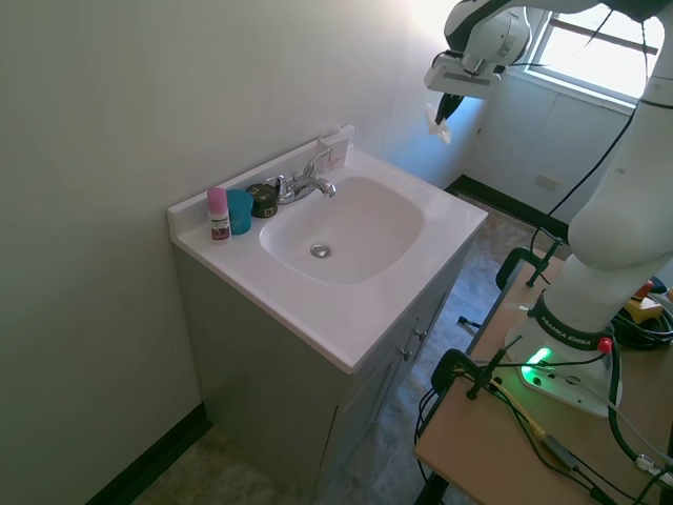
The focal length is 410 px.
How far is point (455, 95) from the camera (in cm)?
109.1
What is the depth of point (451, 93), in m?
1.076
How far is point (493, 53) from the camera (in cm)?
88.8
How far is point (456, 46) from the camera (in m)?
0.883
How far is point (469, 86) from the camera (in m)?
1.071
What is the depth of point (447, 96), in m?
1.089
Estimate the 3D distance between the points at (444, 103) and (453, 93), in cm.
4.3
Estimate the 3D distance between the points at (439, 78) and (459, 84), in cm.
6.4
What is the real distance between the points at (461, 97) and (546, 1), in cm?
39.8
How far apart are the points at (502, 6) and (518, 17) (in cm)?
15.6
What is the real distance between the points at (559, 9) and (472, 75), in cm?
32.5
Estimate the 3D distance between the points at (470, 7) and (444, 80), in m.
0.221
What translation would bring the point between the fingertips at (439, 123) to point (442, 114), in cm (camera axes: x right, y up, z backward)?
0.0, 1.5, 3.6
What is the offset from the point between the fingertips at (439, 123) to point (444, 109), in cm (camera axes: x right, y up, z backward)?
0.3, 2.3, 4.7
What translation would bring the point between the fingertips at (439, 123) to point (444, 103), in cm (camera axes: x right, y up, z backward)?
0.1, 3.7, 5.3
